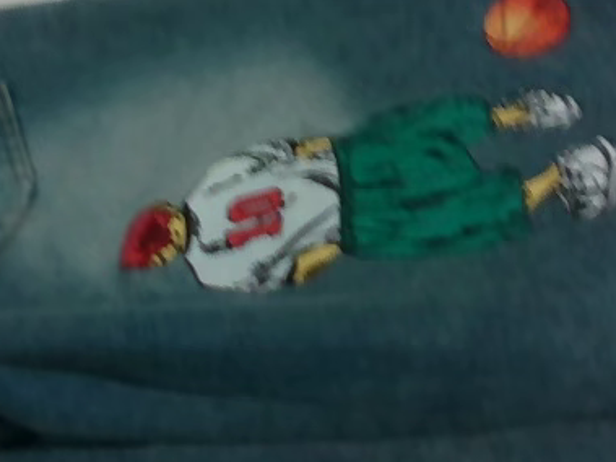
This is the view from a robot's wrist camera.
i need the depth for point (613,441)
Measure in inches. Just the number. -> 9.4
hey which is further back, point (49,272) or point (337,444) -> point (49,272)
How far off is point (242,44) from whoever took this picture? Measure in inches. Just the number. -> 13.8
